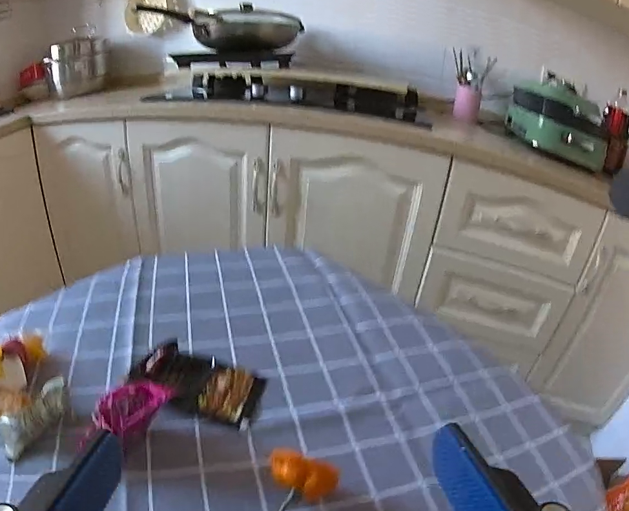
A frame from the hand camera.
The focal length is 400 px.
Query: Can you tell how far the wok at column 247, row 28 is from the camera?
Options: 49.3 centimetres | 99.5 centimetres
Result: 99.5 centimetres
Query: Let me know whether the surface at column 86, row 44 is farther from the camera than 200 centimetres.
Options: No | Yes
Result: No
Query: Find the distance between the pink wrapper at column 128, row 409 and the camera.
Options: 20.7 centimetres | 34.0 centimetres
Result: 20.7 centimetres
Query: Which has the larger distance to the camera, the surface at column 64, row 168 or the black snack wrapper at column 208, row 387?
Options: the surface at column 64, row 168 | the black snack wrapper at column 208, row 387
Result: the surface at column 64, row 168
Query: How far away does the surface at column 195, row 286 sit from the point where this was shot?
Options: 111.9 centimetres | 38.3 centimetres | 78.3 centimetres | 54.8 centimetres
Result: 38.3 centimetres
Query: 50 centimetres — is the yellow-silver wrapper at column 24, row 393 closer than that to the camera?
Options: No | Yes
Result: Yes
